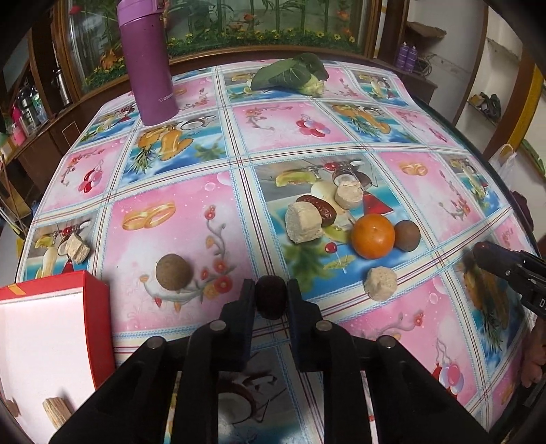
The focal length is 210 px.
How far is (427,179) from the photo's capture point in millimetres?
197

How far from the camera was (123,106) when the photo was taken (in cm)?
30.2

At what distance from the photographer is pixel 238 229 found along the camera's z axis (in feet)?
0.503

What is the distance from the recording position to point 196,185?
0.580ft

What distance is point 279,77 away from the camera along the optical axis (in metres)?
0.287

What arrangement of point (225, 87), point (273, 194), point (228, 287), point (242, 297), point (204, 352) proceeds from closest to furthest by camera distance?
point (204, 352), point (242, 297), point (228, 287), point (273, 194), point (225, 87)

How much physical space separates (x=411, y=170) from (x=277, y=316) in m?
0.223

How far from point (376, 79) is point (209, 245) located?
0.534 metres

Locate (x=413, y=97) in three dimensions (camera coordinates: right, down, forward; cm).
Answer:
(39.1, -36.7, 39.1)

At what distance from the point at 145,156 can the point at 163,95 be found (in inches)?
4.21

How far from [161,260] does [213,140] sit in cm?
15.6

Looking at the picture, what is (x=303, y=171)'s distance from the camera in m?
0.188

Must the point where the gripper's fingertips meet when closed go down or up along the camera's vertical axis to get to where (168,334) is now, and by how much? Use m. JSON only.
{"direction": "down", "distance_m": 0.030}

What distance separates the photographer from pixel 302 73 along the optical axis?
271mm

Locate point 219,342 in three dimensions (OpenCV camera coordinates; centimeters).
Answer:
(-2.0, 4.3, 7.2)

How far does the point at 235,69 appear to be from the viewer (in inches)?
13.01

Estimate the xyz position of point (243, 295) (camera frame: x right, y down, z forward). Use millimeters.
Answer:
(-14, 32, 102)

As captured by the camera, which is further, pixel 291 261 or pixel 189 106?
pixel 189 106

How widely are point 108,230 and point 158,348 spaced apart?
14.4 cm

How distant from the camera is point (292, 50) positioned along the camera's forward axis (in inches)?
32.32

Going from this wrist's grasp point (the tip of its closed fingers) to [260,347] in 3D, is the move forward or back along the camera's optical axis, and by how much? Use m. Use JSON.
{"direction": "back", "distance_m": 0.021}

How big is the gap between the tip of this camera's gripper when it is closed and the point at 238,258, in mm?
29

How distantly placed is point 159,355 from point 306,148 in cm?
21.6

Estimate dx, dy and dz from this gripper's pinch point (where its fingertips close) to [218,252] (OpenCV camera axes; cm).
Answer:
(-3.6, -2.0, 1.2)

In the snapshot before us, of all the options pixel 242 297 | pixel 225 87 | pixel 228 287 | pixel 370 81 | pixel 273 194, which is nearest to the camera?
pixel 242 297

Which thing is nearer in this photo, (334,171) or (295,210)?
(295,210)

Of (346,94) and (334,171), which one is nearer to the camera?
(334,171)
